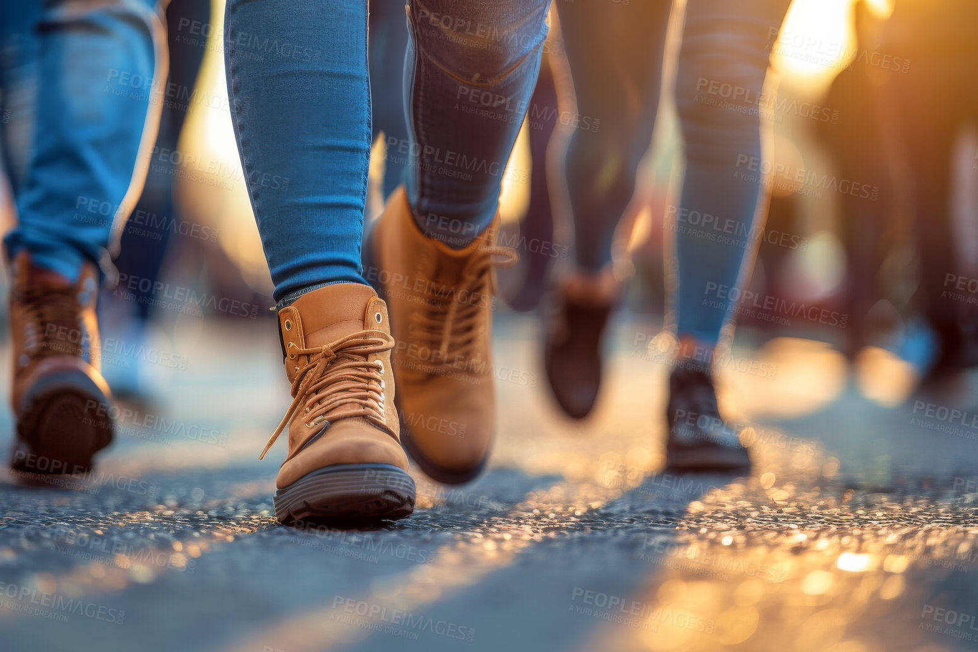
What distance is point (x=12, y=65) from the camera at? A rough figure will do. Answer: 1197 millimeters
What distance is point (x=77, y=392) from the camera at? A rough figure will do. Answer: 930 millimeters
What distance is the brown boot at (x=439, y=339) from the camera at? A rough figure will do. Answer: 974 millimeters
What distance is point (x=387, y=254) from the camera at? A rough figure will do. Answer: 1012 millimeters
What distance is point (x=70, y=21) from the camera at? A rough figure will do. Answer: 1038 millimeters
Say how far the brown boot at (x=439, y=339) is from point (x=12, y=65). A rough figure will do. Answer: 526 millimeters
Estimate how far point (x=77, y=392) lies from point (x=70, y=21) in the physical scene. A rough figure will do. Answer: 318 millimeters
